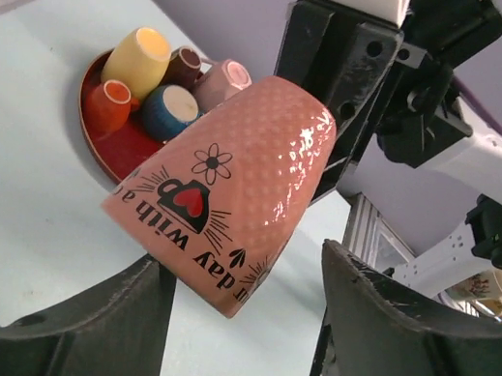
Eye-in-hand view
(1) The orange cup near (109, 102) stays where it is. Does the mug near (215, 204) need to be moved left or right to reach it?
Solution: left
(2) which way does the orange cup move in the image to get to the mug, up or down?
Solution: down
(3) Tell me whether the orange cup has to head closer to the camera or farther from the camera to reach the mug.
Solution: closer
